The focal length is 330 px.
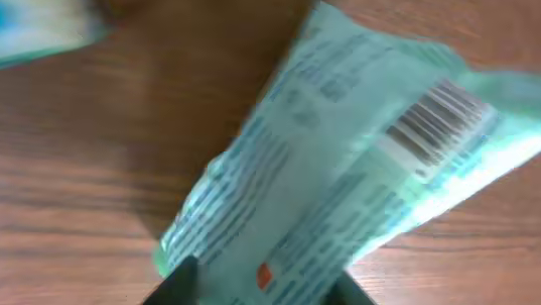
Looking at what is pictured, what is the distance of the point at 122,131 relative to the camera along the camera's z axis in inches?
4.33

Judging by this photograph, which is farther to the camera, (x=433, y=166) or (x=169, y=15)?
(x=169, y=15)

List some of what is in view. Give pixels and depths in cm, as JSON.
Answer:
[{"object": "teal packet", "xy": [357, 177], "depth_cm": 7.5}]

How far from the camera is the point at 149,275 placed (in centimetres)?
13.5

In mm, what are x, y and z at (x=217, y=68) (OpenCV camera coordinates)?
(-19, -30, 114)

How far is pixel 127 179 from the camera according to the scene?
0.382 ft

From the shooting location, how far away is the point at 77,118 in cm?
10.3

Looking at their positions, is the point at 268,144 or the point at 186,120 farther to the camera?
the point at 186,120

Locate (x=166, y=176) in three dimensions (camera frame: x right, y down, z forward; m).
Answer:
(-0.039, 0.009, 0.122)

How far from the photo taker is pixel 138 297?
0.137 meters

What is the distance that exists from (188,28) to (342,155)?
0.067 m

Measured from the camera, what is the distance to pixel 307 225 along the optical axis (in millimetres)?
78

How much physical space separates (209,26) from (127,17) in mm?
26

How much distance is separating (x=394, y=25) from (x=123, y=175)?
121mm

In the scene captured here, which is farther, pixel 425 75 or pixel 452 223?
pixel 452 223

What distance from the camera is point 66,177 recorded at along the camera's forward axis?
0.356ft

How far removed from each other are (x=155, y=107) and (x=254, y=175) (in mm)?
47

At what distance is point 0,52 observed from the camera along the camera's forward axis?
0.067m
